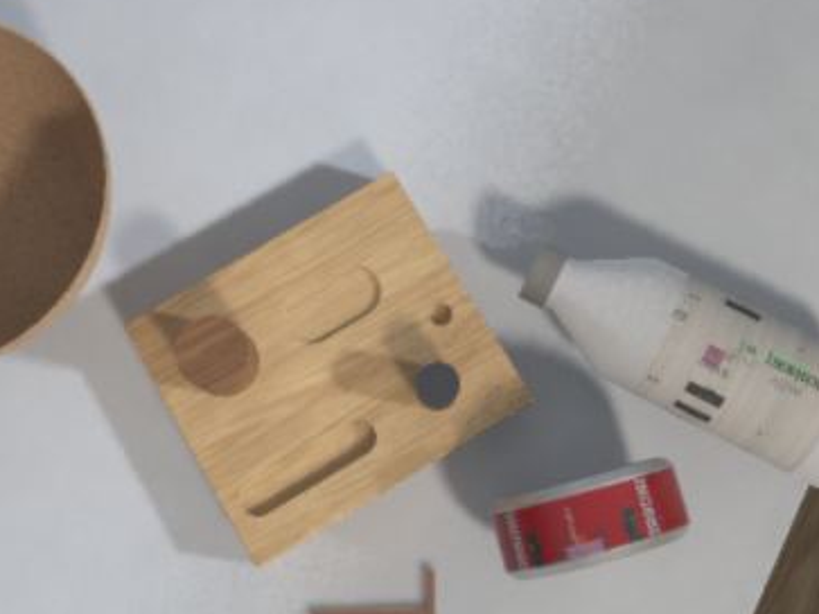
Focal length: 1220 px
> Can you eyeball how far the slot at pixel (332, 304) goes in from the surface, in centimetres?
0.3 cm
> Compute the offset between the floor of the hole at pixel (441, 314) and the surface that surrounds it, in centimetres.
0.6 cm
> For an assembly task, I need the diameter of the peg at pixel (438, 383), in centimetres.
2.0 cm
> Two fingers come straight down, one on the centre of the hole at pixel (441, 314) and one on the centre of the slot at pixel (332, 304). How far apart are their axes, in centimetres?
5.2 cm
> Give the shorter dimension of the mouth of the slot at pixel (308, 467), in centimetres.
1.7 cm
